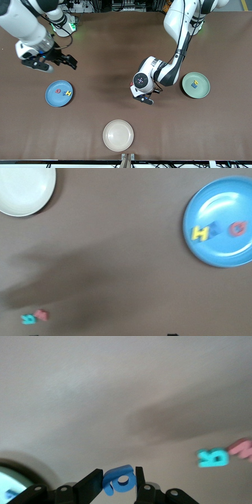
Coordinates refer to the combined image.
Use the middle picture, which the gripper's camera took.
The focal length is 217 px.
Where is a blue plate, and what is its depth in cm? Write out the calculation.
Position in the image: (234, 250)
Endpoints: (231, 176), (231, 267)
Span in pixels = 267 - 176 = 91 px
Actual span ≈ 20.1 cm
Depth = focal length · actual span / span in pixels = 217 · 20.1 / 91 = 47.9 cm
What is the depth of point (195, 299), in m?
0.533
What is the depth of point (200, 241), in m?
0.502
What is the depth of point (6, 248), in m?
0.584
